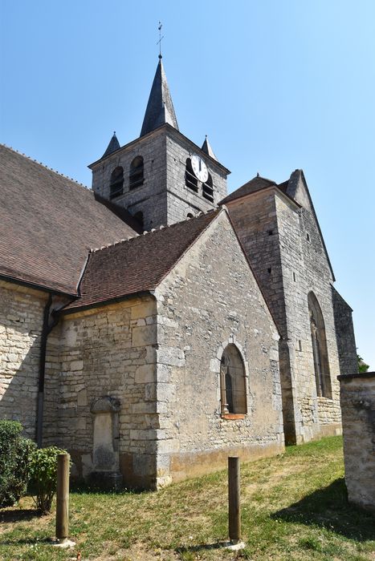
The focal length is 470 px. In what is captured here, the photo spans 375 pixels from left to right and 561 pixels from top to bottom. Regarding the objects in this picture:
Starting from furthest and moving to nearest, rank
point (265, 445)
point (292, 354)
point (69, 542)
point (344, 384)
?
point (292, 354), point (265, 445), point (344, 384), point (69, 542)

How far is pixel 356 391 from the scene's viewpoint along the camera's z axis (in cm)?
616

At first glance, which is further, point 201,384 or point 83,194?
point 83,194

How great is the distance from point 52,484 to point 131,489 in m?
1.87

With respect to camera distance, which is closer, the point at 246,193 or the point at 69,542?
the point at 69,542

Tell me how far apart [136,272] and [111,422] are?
288cm

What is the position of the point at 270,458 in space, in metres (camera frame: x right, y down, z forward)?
(1.83, 3.93, 10.27)

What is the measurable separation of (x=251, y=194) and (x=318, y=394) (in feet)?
22.8

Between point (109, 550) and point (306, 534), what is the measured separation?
210cm

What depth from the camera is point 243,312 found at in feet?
34.8

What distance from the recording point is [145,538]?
5133 mm

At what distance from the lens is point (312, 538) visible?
16.0ft

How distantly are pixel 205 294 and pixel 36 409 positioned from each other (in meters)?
3.90

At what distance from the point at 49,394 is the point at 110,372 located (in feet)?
4.75

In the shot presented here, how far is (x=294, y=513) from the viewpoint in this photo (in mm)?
5727

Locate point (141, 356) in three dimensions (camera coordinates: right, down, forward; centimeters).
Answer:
(-79, 131, 801)

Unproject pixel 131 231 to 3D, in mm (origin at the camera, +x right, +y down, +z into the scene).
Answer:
(-1829, -1607, 15148)

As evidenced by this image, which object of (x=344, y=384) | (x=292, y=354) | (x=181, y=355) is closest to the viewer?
(x=344, y=384)

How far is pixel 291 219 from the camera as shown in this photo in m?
15.6

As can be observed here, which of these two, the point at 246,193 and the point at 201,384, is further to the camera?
the point at 246,193

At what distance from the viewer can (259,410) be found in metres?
10.5

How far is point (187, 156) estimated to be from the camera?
19828 mm

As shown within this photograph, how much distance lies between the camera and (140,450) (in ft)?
25.1
